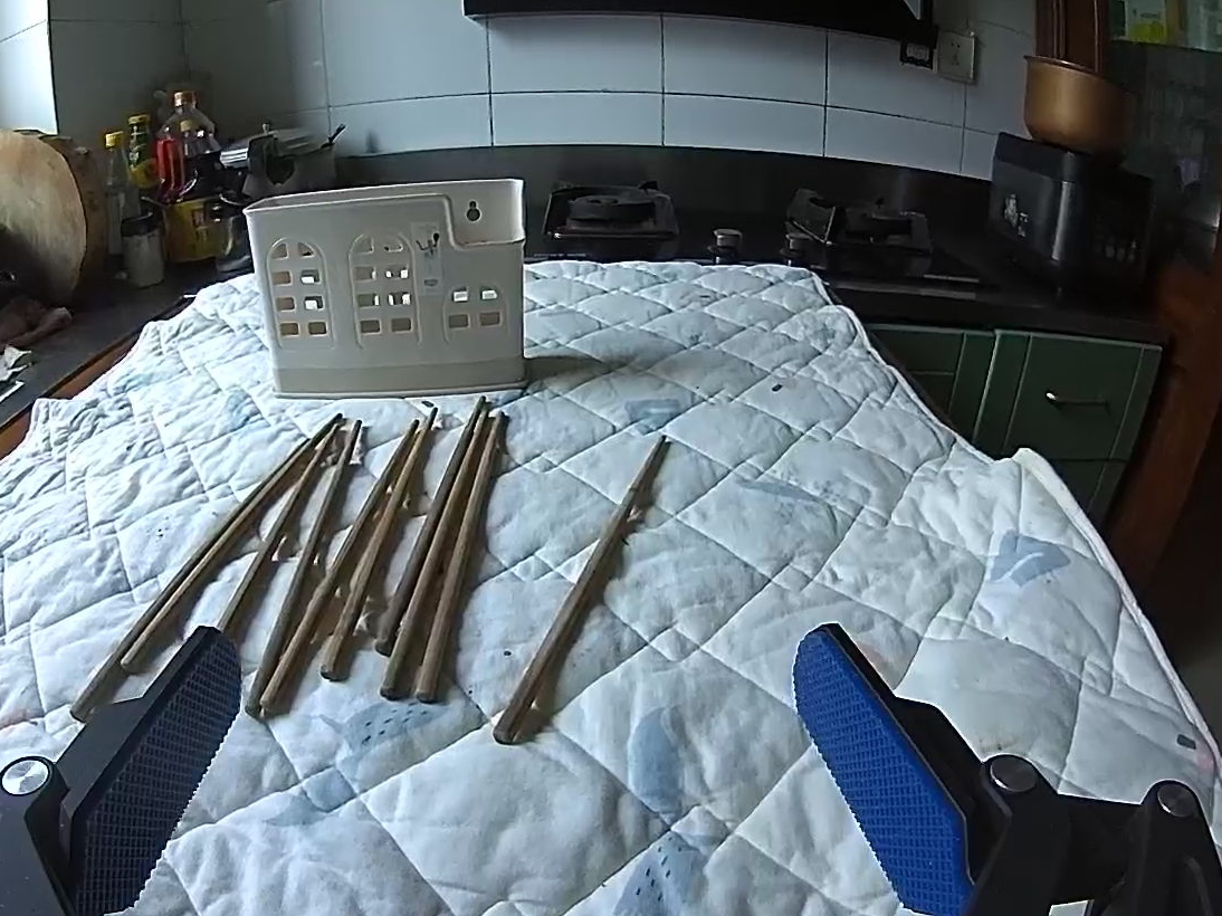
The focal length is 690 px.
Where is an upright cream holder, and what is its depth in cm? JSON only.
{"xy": [392, 289], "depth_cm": 46.0}
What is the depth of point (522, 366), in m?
0.50
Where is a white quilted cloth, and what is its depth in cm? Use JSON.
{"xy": [794, 574], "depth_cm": 30.6}
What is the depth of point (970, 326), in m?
0.79
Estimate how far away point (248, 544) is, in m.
0.35
